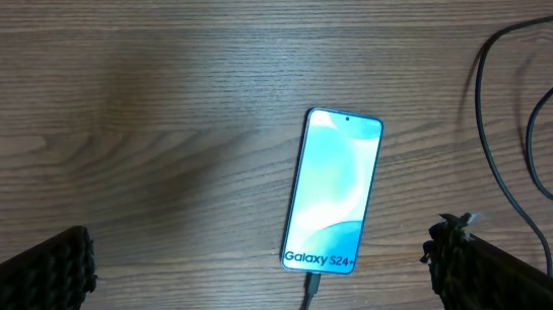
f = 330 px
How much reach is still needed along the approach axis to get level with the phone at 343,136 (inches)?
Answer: 8.1 inches
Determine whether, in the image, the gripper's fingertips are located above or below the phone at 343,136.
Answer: below
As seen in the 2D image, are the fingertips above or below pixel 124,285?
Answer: above
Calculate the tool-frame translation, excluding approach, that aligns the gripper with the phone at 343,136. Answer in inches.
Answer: right by 3.4 inches and down by 2.8 inches
